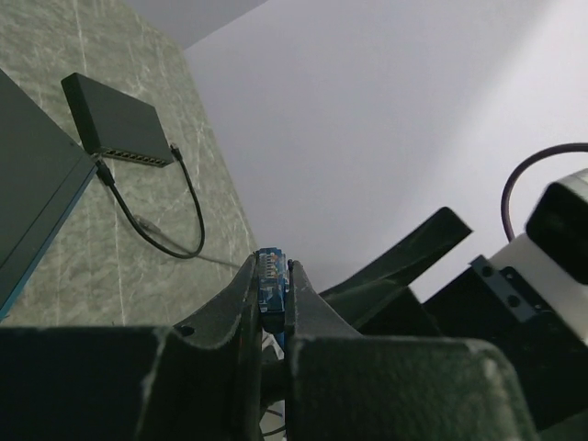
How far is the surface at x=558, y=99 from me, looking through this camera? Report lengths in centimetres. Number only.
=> 73.1
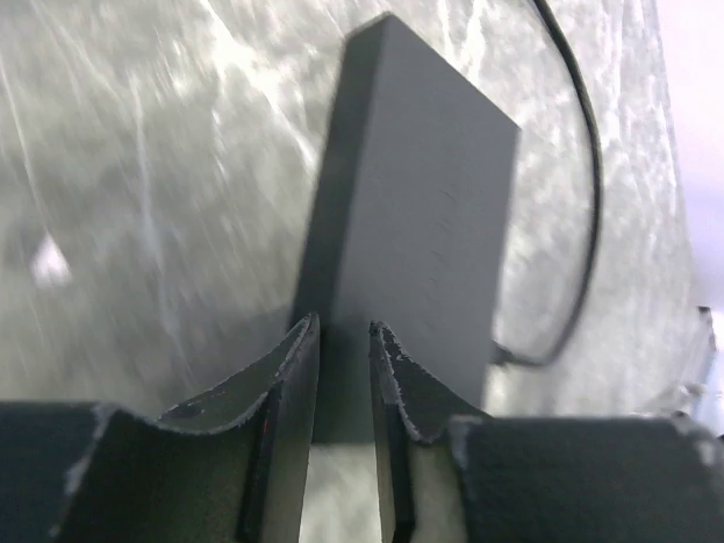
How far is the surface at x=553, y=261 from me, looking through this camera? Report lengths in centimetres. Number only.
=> 31.1
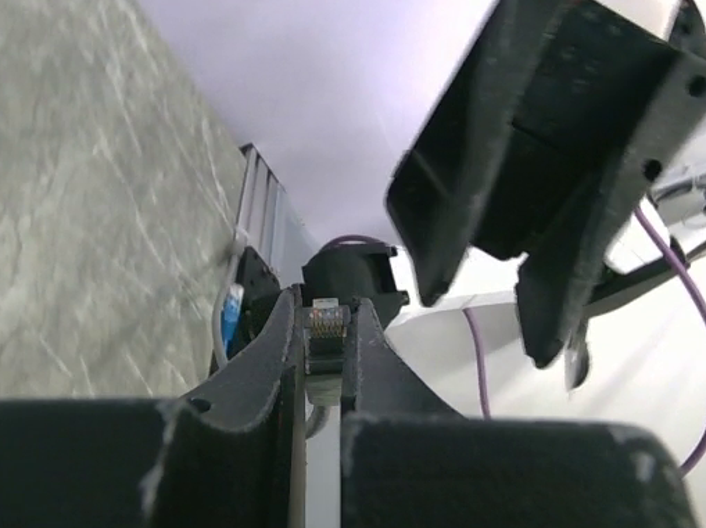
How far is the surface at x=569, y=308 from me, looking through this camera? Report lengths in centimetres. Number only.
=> 15.8
